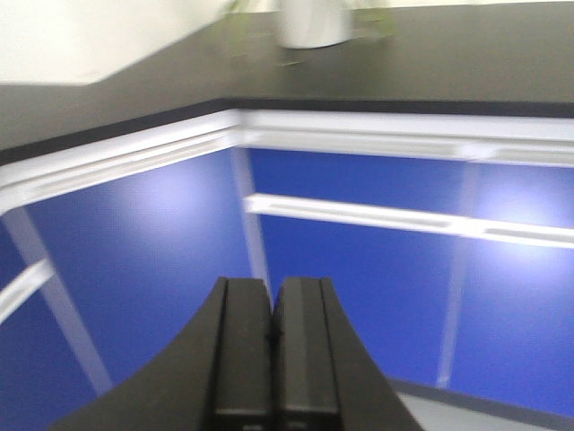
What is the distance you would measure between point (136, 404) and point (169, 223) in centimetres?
77.8

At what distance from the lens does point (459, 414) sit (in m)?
1.26

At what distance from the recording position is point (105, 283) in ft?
2.69

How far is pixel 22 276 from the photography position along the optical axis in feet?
2.34

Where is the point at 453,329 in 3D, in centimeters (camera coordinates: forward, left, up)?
(86.9, -34.3, -26.4)

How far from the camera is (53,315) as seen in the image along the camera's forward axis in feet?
2.57

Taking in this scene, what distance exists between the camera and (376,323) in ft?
3.04

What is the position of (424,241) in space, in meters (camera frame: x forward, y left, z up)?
(0.783, -0.259, -0.082)

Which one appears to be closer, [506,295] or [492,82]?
[492,82]

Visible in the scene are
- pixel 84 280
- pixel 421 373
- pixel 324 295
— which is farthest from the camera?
pixel 421 373

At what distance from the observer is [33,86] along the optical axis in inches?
36.12

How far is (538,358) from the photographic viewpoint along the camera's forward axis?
0.84 metres

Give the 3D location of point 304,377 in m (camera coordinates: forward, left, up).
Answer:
(0.079, -0.005, -0.033)

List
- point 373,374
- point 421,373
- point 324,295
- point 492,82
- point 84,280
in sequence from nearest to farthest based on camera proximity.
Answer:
point 373,374
point 324,295
point 492,82
point 84,280
point 421,373

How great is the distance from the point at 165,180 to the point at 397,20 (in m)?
0.72

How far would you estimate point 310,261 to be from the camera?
893 mm

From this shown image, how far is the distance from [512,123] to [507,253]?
0.27 m

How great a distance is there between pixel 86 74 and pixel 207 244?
42.7 centimetres

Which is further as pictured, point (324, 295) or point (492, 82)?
point (492, 82)

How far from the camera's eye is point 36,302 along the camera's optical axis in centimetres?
75.4

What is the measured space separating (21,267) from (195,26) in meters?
0.75

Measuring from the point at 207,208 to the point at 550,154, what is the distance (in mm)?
559

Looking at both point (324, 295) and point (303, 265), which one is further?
point (303, 265)
